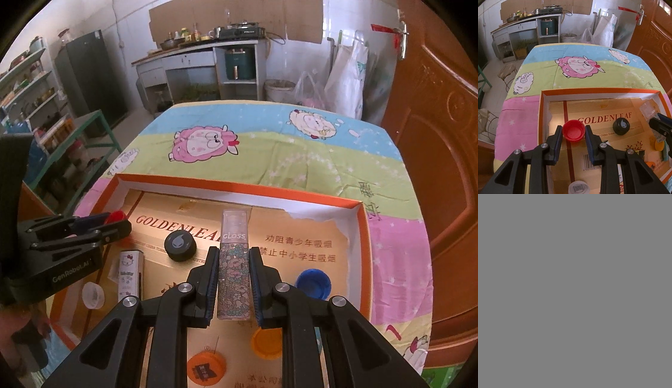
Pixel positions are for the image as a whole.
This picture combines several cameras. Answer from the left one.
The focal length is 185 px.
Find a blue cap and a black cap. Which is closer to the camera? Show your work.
Blue cap: at (313, 283), depth ≈ 13.1 cm
Black cap: at (180, 247), depth ≈ 15.8 cm
Depths: 13.1 < 15.8
Closer: blue cap
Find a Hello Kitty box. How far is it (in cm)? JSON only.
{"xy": [130, 271], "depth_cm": 14.5}
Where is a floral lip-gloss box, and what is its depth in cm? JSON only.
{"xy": [233, 263], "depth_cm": 10.8}
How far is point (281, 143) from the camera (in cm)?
26.0
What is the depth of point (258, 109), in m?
0.338
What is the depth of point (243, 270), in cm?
10.5
